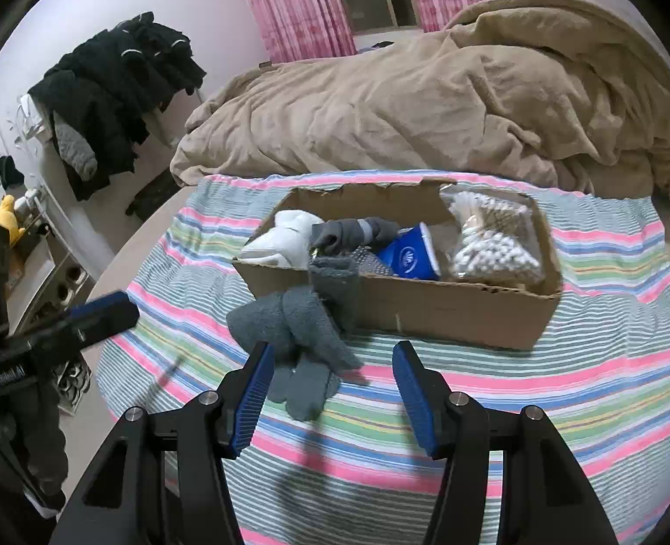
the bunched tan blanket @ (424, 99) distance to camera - 0.301 m
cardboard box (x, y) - (459, 313)
